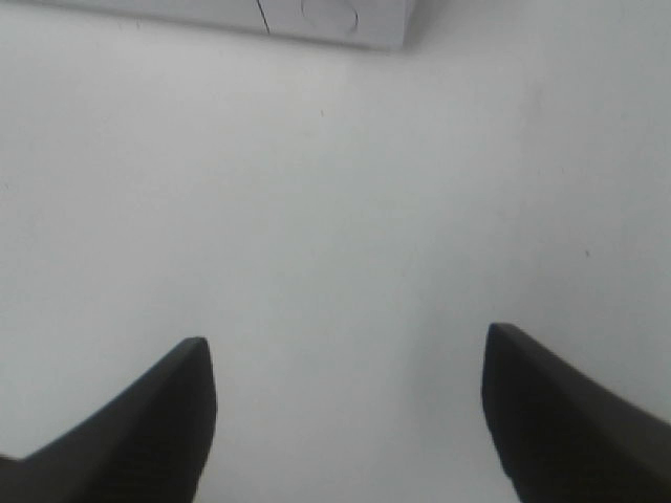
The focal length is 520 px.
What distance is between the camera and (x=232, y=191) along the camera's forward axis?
1.150 ft

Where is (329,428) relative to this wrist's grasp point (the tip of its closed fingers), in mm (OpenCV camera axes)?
(-4, 82, 185)

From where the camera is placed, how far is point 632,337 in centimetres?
30.9

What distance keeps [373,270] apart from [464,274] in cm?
5.6

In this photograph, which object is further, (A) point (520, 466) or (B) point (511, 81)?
(B) point (511, 81)

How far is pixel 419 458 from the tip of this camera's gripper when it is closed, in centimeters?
20.8

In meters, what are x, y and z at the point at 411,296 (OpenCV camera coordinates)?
(0.047, 0.039, 0.323)

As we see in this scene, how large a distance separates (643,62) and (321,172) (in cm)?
23.0

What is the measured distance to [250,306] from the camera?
327mm

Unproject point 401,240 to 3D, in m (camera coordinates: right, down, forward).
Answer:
(0.041, 0.005, 0.333)

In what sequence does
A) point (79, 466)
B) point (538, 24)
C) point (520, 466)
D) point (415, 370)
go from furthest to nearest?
point (538, 24), point (415, 370), point (520, 466), point (79, 466)

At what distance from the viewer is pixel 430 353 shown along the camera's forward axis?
0.313 meters

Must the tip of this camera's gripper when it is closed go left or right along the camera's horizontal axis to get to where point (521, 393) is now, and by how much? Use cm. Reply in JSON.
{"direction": "right", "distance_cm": 3.5}

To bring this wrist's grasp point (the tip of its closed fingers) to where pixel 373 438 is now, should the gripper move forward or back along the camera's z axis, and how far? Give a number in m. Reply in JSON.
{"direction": "forward", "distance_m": 0.182}

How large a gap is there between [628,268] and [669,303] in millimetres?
29

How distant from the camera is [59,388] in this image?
322mm

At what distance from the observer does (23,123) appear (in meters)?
0.377

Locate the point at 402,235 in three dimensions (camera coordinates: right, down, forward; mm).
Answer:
(42, 2, 334)

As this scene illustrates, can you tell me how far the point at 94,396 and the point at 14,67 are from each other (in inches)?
15.58

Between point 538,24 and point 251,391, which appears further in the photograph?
point 538,24

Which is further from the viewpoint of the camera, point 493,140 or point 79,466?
point 493,140

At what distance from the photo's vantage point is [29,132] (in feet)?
1.228

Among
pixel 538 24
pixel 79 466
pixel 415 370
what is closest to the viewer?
pixel 79 466

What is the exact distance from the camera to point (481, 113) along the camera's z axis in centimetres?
35.4

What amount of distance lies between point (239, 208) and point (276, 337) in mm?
89

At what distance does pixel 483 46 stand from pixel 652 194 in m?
0.147

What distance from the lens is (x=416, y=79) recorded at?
364mm
